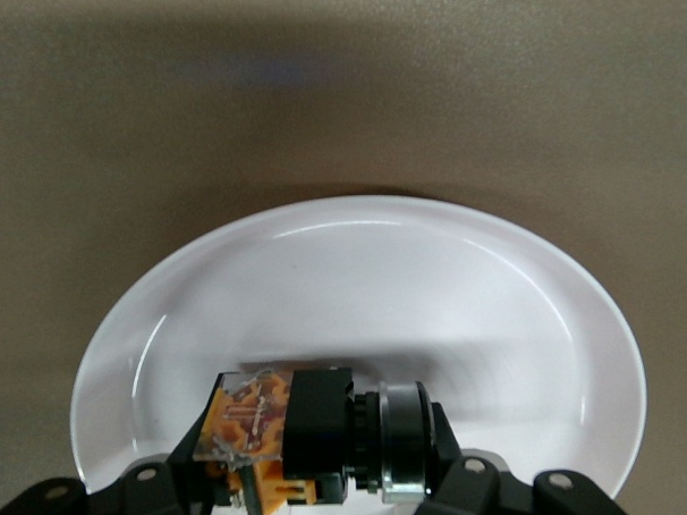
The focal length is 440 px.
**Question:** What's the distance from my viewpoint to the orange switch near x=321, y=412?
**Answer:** 123 mm or so.

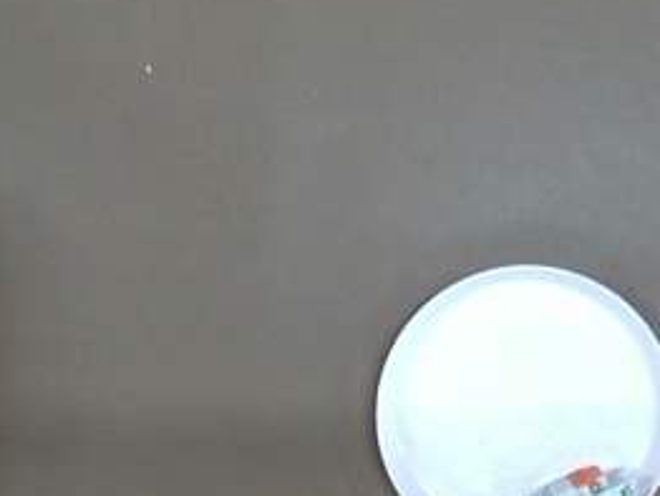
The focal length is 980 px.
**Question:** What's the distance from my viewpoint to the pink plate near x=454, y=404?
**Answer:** 607 mm or so.

